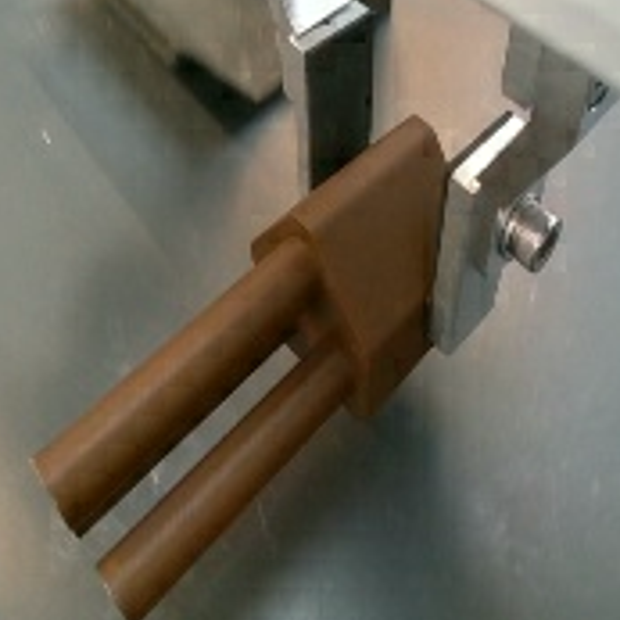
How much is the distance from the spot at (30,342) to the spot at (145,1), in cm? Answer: 13.2cm.
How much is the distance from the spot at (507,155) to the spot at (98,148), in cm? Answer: 17.5cm.
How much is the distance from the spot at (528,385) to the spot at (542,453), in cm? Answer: 1.7cm.
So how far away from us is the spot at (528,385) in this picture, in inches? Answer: 6.5in.
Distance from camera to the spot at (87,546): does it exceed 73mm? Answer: Yes.
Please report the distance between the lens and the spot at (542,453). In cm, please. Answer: 15.5cm.
